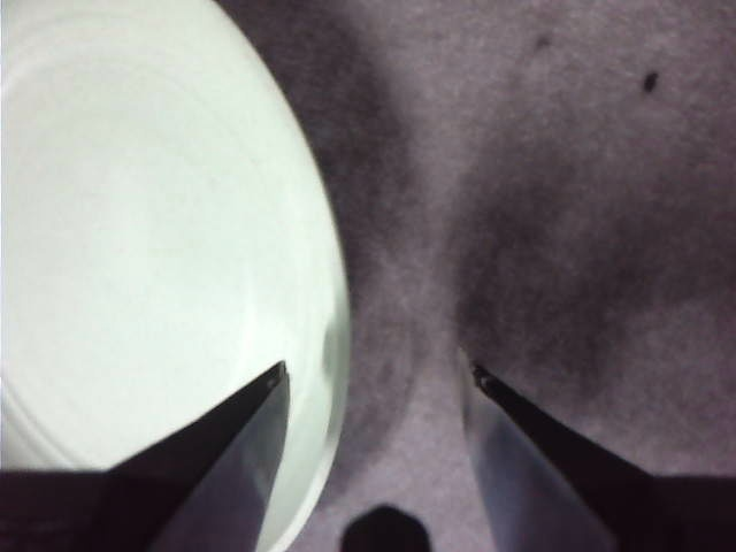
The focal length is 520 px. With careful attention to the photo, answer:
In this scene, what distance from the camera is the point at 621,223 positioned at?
0.119 m

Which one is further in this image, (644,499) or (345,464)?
(345,464)

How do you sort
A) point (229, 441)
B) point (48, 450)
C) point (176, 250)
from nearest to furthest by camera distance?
point (229, 441) → point (176, 250) → point (48, 450)

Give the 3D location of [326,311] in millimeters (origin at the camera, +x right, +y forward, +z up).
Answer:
(-14, 139, -10)

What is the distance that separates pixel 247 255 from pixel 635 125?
0.346 feet

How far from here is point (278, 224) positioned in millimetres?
145

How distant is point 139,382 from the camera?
0.586 ft

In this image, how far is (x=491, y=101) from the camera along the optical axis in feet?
0.407

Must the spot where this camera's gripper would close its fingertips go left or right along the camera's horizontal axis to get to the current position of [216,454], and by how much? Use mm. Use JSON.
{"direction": "left", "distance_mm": 27}

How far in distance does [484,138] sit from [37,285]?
0.542 feet

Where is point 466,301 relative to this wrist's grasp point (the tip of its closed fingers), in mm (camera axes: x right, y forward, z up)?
(22, 12, 22)

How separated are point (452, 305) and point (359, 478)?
2.49 inches

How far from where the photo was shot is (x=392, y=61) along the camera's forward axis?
0.429 feet

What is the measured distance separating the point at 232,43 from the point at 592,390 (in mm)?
125

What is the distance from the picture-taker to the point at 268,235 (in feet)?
0.484

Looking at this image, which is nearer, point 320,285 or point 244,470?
point 244,470

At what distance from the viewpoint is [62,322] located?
0.612 ft

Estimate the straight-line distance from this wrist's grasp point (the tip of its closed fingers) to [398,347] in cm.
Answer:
2.4

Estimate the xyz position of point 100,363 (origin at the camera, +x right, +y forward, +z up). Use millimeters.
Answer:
(-97, 184, -32)

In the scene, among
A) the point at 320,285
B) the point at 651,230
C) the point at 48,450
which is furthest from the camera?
the point at 48,450

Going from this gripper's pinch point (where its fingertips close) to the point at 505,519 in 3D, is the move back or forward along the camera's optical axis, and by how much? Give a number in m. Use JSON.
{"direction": "back", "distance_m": 0.022}

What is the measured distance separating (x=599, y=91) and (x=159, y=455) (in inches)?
4.50

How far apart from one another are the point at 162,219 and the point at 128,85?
41 millimetres

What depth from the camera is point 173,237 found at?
0.162 metres

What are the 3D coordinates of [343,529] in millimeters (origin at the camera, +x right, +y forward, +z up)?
(-11, 163, -80)

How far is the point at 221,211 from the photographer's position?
0.153m

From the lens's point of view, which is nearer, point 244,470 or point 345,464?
point 244,470
